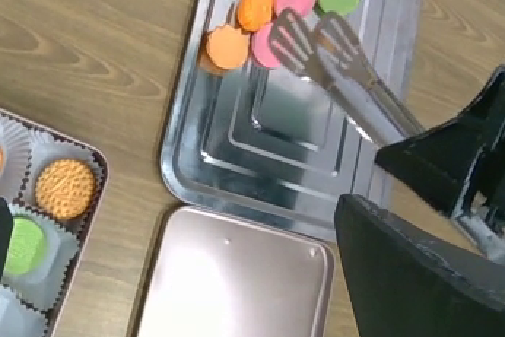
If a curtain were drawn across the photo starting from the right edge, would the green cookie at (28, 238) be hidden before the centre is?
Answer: no
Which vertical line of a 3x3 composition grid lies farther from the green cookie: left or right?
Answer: right
